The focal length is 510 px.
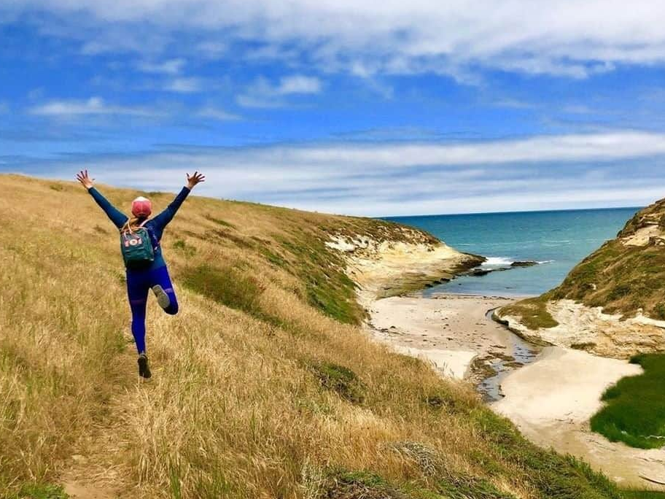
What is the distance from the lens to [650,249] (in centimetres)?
3291

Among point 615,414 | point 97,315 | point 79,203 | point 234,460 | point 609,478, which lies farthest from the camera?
point 79,203

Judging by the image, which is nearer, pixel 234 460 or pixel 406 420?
pixel 234 460

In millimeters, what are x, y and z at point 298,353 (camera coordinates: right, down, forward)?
(-962, 2936, 14466)

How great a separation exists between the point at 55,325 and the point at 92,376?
74.5 inches

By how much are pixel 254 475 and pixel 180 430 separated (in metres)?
0.99

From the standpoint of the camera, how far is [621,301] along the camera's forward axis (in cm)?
2882

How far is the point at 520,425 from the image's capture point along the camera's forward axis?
18065 mm

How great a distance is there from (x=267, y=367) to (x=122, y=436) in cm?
494

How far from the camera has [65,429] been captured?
573cm

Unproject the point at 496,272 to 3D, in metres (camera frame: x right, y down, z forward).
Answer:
(24.15, 3.37, 75.48)

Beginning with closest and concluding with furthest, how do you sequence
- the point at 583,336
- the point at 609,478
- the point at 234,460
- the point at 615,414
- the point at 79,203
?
the point at 234,460, the point at 609,478, the point at 615,414, the point at 583,336, the point at 79,203

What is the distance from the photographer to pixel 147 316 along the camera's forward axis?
1148 centimetres

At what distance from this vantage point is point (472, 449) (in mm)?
9939

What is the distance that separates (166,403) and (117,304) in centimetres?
580

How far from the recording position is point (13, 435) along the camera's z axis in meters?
5.03

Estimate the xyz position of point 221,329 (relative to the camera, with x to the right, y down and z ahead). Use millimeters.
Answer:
(-2964, 2123, 13574)

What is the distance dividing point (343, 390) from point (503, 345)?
2112cm

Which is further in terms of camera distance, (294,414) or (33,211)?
(33,211)

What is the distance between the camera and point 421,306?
150ft

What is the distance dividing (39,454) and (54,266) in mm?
9978

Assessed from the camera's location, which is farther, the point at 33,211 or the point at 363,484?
the point at 33,211

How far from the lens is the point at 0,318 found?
25.0ft
